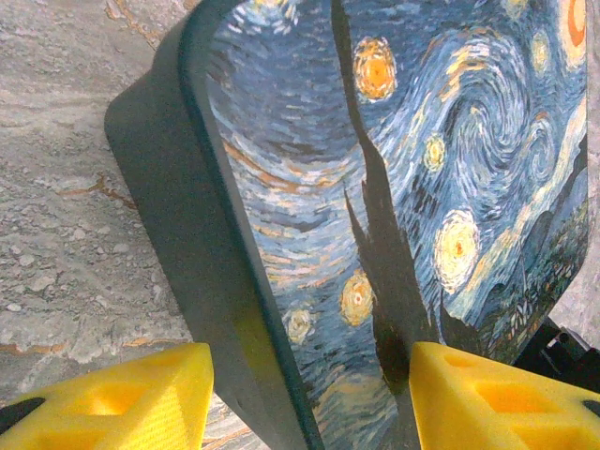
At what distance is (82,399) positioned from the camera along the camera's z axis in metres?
0.07

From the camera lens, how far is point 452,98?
9.2cm

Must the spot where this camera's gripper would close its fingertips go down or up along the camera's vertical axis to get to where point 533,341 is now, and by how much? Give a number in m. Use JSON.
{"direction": "down", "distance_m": 0.030}

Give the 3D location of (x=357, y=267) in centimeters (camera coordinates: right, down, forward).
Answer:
(1.1, 0.9, 7.6)

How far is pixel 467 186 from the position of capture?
3.96 inches

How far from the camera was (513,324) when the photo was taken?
0.13 metres

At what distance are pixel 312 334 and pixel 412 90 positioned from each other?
0.06 metres

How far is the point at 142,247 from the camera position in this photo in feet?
0.40

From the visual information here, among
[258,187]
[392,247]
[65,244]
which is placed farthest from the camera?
[65,244]

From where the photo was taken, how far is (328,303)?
7.2 centimetres

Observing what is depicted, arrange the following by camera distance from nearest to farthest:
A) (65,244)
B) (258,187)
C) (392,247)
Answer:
(258,187), (392,247), (65,244)

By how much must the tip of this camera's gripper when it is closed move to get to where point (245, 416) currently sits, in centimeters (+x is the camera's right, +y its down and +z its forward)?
(-1.9, 2.3, 1.8)

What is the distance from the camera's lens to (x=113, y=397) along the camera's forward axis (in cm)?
7.2

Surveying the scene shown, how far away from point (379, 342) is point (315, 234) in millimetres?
33

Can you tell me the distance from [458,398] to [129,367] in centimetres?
6.5

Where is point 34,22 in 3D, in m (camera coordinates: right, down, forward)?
(-0.073, -0.055, 0.099)

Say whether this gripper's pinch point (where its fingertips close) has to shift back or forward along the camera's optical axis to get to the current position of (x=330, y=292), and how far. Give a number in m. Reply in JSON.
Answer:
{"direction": "back", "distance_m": 0.021}

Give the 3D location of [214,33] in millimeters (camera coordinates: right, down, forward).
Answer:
(-13, -28, 53)

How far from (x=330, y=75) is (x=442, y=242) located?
0.175 ft

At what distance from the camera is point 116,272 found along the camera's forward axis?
0.12m

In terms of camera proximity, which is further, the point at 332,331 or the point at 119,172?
the point at 119,172

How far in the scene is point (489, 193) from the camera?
0.11 meters

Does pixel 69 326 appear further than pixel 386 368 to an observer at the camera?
Yes

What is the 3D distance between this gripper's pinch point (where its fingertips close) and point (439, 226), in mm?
48

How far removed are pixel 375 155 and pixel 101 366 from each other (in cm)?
10.8

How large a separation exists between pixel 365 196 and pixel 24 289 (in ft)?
0.32

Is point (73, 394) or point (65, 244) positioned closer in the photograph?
point (73, 394)
